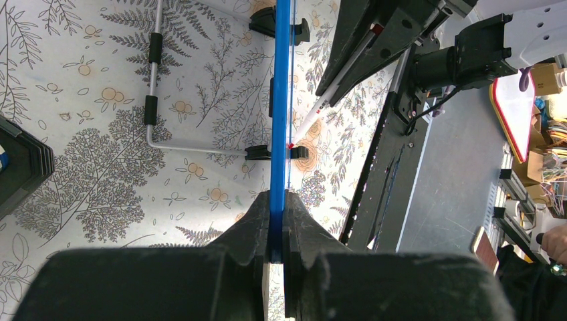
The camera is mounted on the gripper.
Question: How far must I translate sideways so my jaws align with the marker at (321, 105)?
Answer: right 36 mm

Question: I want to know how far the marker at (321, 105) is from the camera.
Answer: approx. 267 mm

